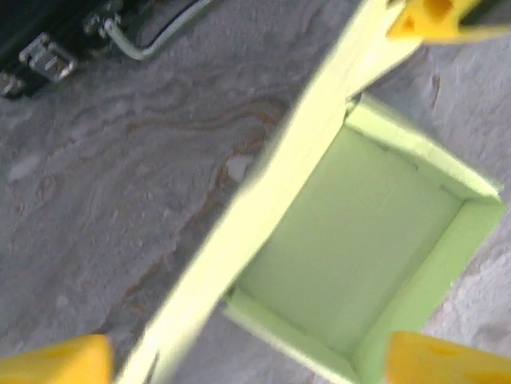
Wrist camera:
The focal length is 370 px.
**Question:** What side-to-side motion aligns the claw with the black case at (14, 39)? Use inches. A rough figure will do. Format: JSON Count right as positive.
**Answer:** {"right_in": -6}

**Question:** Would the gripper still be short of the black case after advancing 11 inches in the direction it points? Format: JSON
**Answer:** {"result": false}

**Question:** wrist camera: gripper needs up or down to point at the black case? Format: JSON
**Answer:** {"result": "up"}

